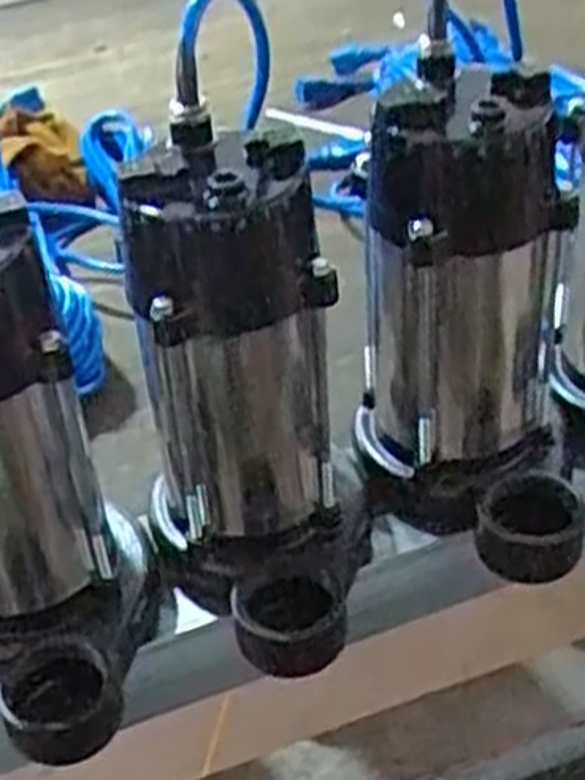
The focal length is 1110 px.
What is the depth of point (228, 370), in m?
0.49
